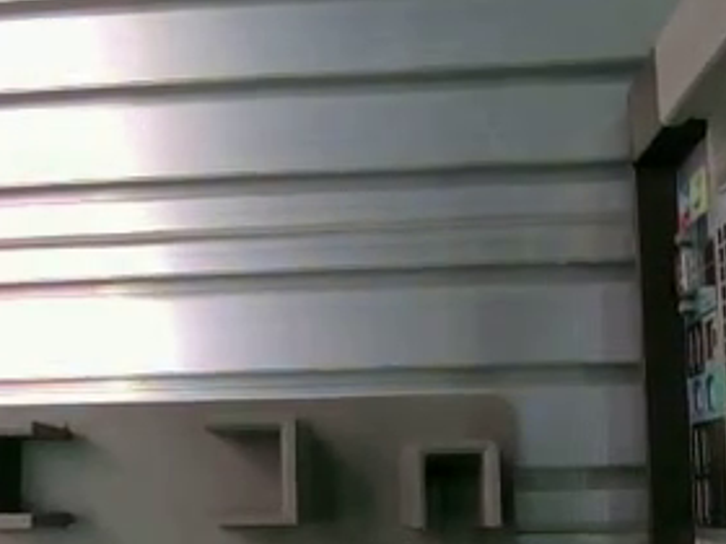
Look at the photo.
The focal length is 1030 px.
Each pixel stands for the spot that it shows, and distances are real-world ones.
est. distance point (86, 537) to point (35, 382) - 7 centimeters
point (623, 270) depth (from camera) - 40 centimeters
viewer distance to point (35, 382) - 40 centimeters
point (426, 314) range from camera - 40 centimeters
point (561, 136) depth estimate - 41 centimeters
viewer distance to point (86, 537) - 38 centimeters
